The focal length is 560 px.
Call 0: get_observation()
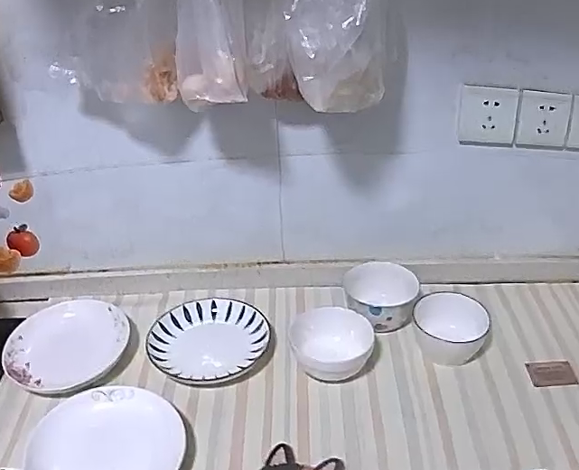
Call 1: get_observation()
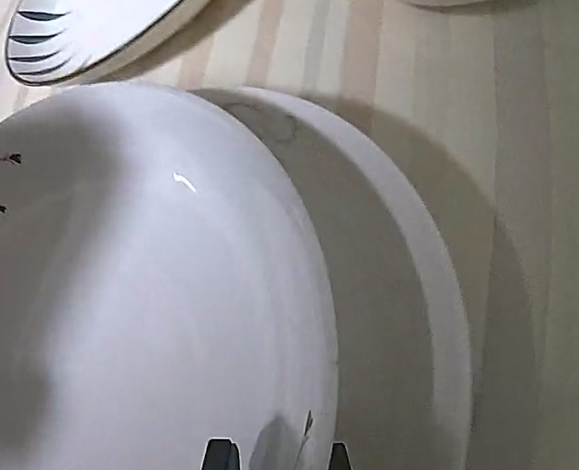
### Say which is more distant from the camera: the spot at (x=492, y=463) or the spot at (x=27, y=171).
In this photo, of the spot at (x=492, y=463) and the spot at (x=27, y=171), the more distant one is the spot at (x=27, y=171).

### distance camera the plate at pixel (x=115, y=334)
Along the camera's viewing axis, the plate at pixel (x=115, y=334) is 16.3 cm out.

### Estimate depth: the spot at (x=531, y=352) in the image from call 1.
Measured from the camera, the spot at (x=531, y=352) in the image from call 1 is 15.8 cm away.

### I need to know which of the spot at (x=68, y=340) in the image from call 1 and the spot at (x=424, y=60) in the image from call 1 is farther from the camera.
Comparing the spot at (x=68, y=340) in the image from call 1 with the spot at (x=424, y=60) in the image from call 1, the object at greater depth is the spot at (x=424, y=60) in the image from call 1.

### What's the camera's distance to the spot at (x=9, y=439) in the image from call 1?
Seen from the camera, the spot at (x=9, y=439) in the image from call 1 lies at a depth of 16.8 cm.

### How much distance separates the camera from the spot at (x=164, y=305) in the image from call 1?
The camera is separated from the spot at (x=164, y=305) in the image from call 1 by 15.6 cm.

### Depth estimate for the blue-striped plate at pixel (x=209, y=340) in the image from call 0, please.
The blue-striped plate at pixel (x=209, y=340) in the image from call 0 sits 86.0 cm from the camera.

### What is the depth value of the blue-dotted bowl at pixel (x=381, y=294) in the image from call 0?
The blue-dotted bowl at pixel (x=381, y=294) in the image from call 0 sits 87.7 cm from the camera.

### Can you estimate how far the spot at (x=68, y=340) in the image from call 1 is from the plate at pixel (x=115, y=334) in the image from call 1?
The direct distance between the plate at pixel (x=115, y=334) in the image from call 1 and the spot at (x=68, y=340) in the image from call 1 works out to 2.1 cm.

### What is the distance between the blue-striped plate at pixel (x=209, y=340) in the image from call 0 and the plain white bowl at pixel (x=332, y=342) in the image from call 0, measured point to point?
The Euclidean distance from the blue-striped plate at pixel (x=209, y=340) in the image from call 0 to the plain white bowl at pixel (x=332, y=342) in the image from call 0 measures 19.1 cm.

